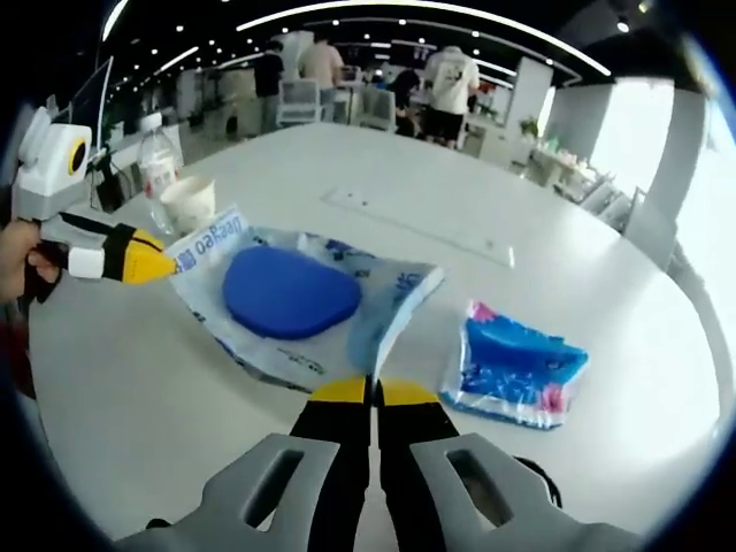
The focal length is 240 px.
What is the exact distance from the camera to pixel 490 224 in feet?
1.225

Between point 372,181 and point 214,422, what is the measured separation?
429mm

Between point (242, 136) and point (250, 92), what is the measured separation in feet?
2.787

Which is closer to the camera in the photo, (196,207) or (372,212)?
(196,207)

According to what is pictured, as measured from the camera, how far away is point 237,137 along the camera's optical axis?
3.278 m

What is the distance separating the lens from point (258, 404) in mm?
141

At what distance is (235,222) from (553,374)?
1.072 ft

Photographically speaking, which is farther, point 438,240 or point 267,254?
point 438,240

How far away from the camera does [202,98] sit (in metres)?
2.856

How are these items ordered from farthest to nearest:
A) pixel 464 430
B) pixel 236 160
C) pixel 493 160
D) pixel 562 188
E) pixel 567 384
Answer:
pixel 493 160 → pixel 562 188 → pixel 236 160 → pixel 567 384 → pixel 464 430

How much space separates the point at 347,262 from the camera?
187 mm

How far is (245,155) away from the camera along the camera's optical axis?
499 mm

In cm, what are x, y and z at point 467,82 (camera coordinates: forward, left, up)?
(168.2, -90.2, 181.2)

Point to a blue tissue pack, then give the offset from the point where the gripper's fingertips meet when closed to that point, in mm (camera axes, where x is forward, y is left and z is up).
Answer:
[512,367], offset (44, -107, -26)

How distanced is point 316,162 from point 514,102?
5.427 m

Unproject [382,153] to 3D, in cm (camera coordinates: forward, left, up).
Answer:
(57.8, -2.4, 30.4)

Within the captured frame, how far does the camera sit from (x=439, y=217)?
14.17 inches

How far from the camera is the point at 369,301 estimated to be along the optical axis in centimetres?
15.8
